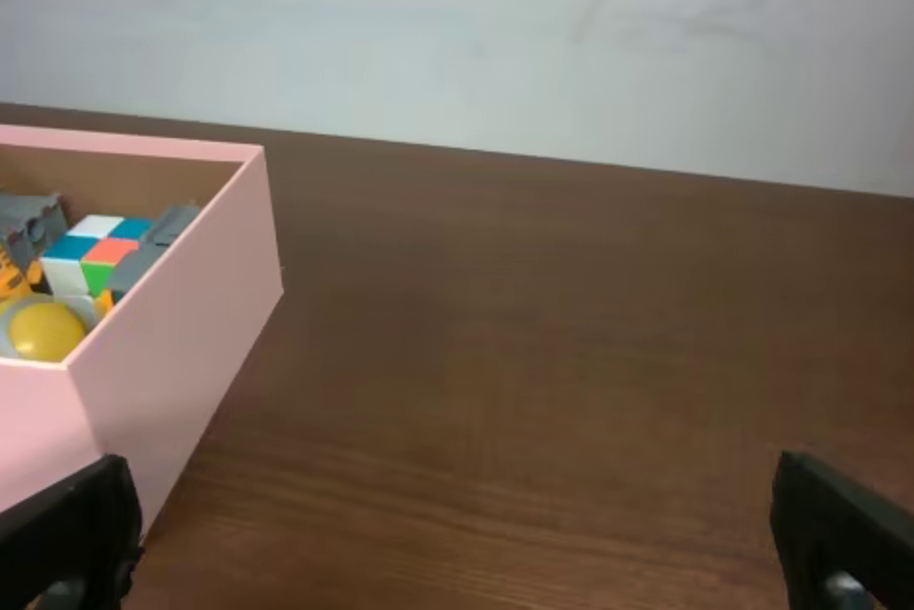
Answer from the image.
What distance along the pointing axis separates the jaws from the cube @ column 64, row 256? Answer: 24.6 centimeters
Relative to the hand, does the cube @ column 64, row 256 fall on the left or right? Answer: left
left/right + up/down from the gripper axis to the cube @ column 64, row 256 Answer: left: 21.4 centimeters, down: 7.1 centimeters
